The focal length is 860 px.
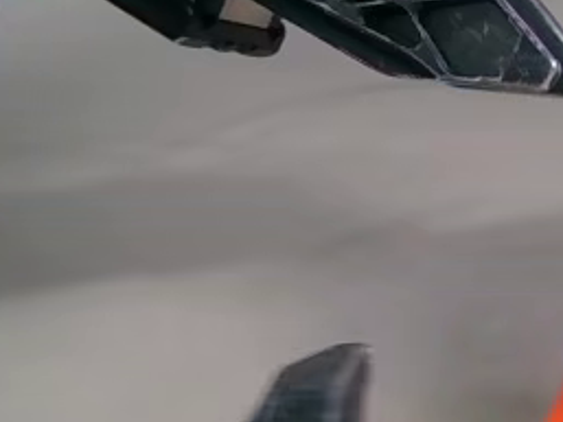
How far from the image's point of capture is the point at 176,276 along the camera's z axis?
27.9cm

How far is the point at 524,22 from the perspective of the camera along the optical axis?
0.164 m

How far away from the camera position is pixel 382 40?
178 millimetres

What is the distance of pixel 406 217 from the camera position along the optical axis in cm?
28.3

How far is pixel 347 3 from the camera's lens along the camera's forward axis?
7.03 inches

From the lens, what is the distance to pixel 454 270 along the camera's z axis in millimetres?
261

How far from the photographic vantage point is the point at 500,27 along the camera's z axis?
0.543ft

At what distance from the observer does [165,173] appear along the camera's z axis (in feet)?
1.055

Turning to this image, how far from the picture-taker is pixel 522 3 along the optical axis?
16.4 centimetres
